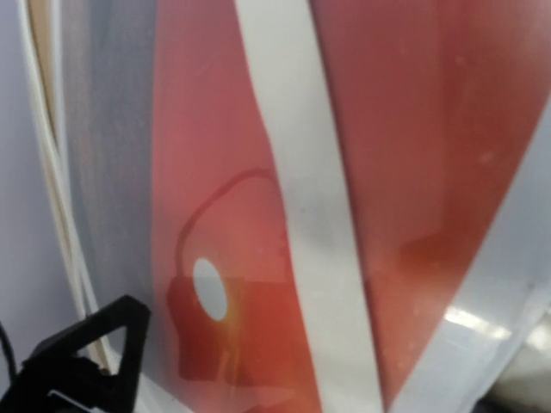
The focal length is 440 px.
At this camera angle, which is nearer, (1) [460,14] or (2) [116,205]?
(1) [460,14]

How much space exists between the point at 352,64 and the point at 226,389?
148 mm

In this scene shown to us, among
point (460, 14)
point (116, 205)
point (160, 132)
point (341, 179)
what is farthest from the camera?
point (116, 205)

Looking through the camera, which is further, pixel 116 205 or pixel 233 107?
pixel 116 205

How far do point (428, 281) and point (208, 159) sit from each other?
84 millimetres

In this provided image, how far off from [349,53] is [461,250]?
0.050 metres

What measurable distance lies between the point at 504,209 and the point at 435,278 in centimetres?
2.3

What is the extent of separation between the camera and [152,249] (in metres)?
0.207

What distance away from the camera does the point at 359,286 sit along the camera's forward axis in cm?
11.1

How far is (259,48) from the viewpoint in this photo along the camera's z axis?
116 millimetres

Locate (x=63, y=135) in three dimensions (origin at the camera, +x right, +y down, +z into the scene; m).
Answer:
(-0.147, -0.050, 0.290)

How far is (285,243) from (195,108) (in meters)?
0.056

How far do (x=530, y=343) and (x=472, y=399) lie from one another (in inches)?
0.87

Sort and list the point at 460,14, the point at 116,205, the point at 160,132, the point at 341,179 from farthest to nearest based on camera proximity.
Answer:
the point at 116,205 → the point at 160,132 → the point at 341,179 → the point at 460,14

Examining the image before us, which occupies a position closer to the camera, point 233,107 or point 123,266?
point 233,107

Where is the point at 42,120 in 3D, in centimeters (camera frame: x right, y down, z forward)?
(-19.1, -7.3, 33.9)

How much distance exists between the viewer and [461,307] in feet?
0.297

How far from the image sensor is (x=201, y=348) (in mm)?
193

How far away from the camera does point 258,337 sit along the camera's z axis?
153mm

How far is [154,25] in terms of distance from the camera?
0.509 ft

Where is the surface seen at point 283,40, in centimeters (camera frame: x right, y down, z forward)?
(0.3, -4.3, 11.0)

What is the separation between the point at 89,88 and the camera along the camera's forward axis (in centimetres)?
22.6

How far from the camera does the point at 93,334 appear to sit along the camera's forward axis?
211 mm
